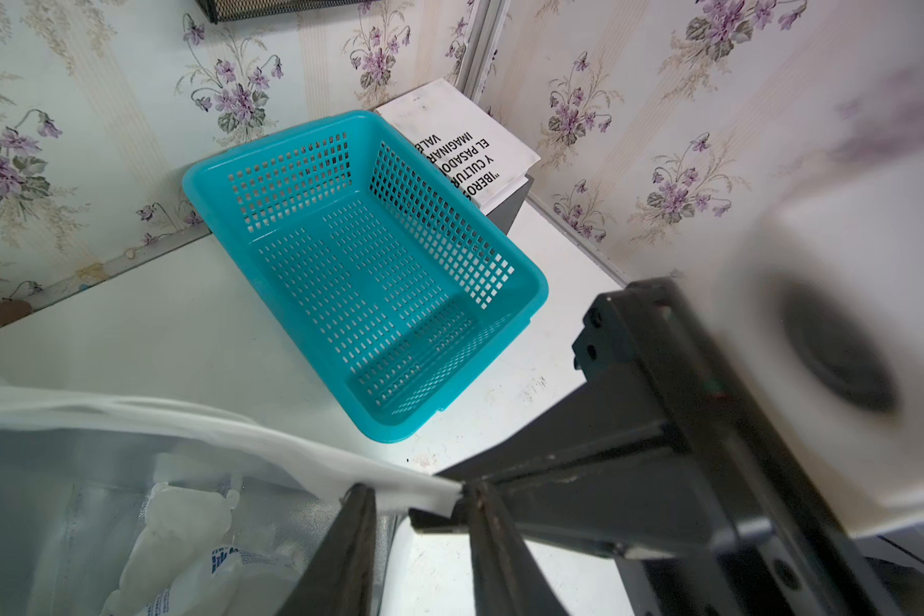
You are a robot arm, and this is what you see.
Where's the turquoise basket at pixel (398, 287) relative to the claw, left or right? left
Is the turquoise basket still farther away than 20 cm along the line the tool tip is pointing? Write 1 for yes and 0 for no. 1
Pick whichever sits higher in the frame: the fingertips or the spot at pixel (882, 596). the fingertips
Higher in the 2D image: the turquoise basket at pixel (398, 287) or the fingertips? the turquoise basket at pixel (398, 287)
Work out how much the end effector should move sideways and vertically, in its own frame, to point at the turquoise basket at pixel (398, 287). left by 3.6 cm; down by 10.7 cm
